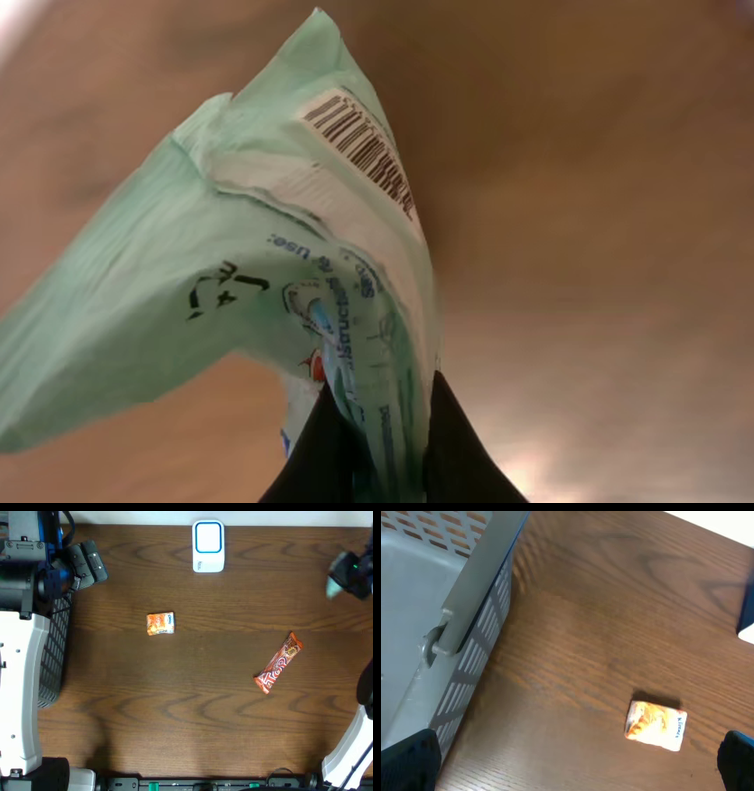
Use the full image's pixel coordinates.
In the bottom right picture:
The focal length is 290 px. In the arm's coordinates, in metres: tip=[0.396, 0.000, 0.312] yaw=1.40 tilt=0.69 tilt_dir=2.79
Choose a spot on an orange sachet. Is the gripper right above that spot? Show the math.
Orange sachet: pixel (656, 726)
Where the gripper would land: (542, 718)
Error right in the picture ~ 0.148 m
Error up in the picture ~ -0.009 m
Picture right, in the arm's axes = (cos(yaw), sin(yaw)) = (cos(1.40), sin(1.40)) = (0.170, 0.985)
Picture up, in the arm's axes = (-sin(yaw), cos(yaw)) = (-0.985, 0.170)
Move = error right * picture right + error up * picture up = 0.148 * (0.170, 0.985) + (-0.009) * (-0.985, 0.170) = (0.034, 0.144) m
Goal = tip + move = (0.396, 0.000) + (0.034, 0.144) = (0.430, 0.144) m
Distance to move = sqrt(0.034**2 + 0.144**2) = 0.148 m
Lined up (within 0.02 m)? 0.148 >= 0.02, so no
